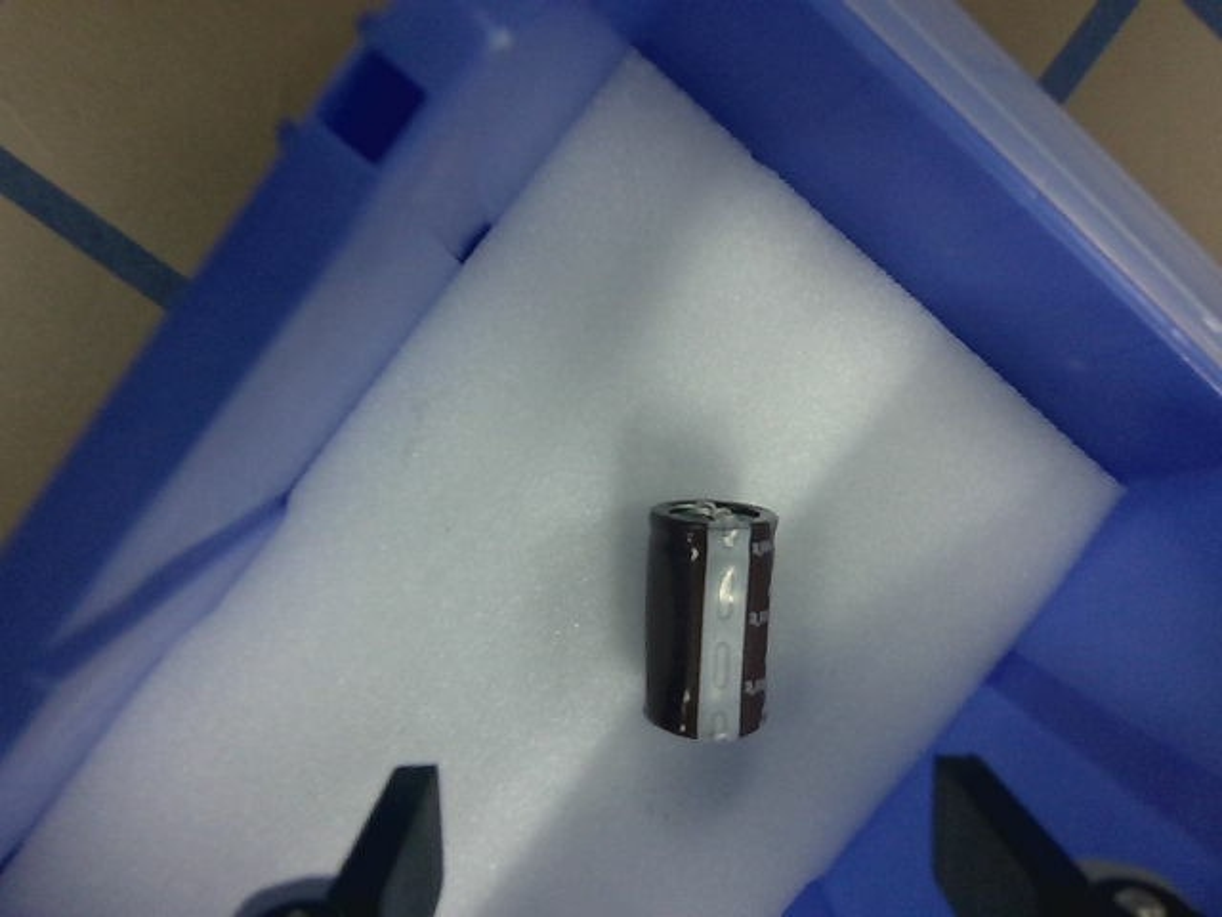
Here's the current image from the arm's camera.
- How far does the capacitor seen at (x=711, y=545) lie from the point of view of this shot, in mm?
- It's 211 millimeters away.
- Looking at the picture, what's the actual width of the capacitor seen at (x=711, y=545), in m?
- I'd estimate 0.031 meters.
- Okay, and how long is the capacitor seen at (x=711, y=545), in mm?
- That's around 59 millimeters.
